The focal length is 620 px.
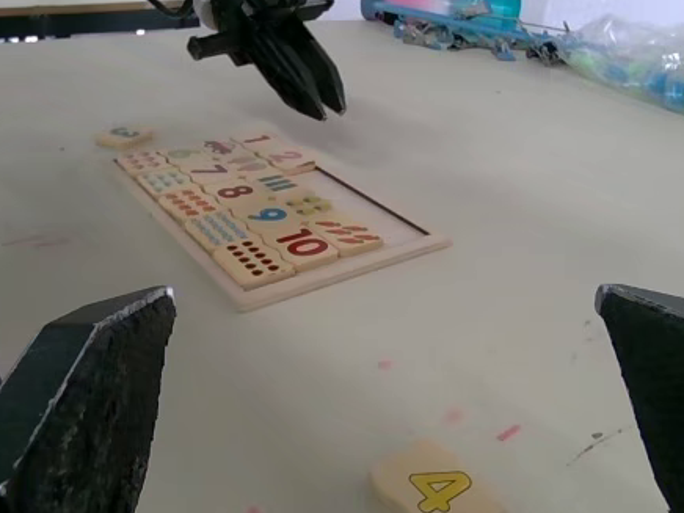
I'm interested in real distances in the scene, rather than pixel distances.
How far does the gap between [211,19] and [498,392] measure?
0.324m

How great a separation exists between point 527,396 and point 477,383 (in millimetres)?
19

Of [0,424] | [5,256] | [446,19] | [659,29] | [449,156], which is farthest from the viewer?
[446,19]

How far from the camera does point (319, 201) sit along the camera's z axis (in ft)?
1.203

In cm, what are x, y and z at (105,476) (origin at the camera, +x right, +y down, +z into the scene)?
(-2.8, 2.6, 7.1)

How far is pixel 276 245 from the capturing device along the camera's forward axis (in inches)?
12.49

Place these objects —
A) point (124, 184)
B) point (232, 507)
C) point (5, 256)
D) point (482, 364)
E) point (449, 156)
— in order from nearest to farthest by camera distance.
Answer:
1. point (232, 507)
2. point (482, 364)
3. point (5, 256)
4. point (124, 184)
5. point (449, 156)

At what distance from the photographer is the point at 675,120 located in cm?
58.8

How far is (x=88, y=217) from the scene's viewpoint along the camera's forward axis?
344mm

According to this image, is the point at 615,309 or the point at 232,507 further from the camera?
the point at 232,507

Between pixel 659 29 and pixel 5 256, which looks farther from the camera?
pixel 659 29

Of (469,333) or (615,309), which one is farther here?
(469,333)

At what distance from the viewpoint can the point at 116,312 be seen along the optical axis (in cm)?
8.0

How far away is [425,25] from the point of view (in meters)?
0.870

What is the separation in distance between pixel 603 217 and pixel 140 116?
35.5 cm

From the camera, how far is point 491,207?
386 millimetres

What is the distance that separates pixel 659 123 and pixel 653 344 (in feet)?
1.854

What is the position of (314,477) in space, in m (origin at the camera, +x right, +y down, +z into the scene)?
(-0.009, 0.071, 0.196)

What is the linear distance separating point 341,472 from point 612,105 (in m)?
0.548

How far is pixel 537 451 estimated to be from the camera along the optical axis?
0.212m

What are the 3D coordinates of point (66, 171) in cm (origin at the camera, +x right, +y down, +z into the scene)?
(-18.0, -5.5, 39.6)

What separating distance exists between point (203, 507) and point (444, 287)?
163 mm

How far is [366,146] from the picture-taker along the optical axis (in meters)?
0.463
